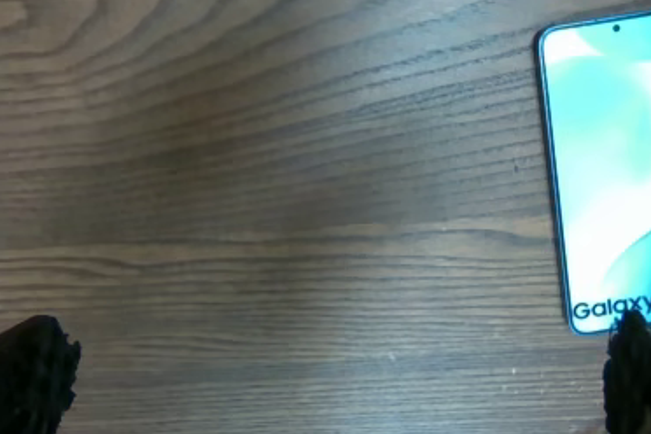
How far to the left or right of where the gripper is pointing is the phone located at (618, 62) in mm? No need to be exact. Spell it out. One hundred thirty-one millimetres to the right
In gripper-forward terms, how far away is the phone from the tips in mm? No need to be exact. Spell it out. One hundred ninety-two millimetres
